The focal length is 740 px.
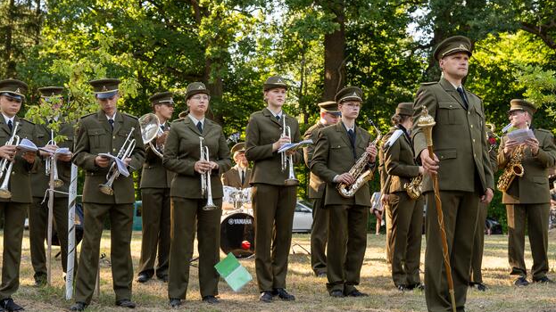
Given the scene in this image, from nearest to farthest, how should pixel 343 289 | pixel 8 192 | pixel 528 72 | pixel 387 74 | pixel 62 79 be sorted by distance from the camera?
pixel 8 192, pixel 343 289, pixel 528 72, pixel 62 79, pixel 387 74

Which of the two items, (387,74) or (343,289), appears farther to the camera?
(387,74)

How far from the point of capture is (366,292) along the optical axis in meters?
8.77

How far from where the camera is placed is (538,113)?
2559 cm

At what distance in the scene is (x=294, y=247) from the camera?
1511 centimetres

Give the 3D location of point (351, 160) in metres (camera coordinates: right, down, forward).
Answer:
(0.84, 0.05, 8.54)

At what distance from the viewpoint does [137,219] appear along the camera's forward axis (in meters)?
27.9

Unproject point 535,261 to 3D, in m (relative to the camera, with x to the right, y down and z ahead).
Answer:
(3.29, 1.35, 9.53)

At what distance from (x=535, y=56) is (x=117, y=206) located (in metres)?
25.5

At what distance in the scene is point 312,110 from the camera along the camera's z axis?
3166 cm

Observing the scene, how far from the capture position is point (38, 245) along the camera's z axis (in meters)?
9.07

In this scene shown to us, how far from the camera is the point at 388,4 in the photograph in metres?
23.5

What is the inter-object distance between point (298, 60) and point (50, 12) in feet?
32.5

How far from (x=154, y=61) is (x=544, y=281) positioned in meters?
18.9

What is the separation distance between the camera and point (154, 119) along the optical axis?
30.5ft

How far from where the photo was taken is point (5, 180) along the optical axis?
702 cm

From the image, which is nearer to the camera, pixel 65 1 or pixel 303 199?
pixel 65 1

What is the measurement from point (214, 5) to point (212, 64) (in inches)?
76.6

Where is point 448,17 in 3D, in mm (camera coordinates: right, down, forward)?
(5581, -4542, 24562)

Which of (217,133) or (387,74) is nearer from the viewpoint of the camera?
(217,133)

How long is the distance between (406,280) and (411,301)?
1.20m

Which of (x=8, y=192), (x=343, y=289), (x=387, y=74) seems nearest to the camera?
(x=8, y=192)

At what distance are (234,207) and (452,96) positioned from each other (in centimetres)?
594
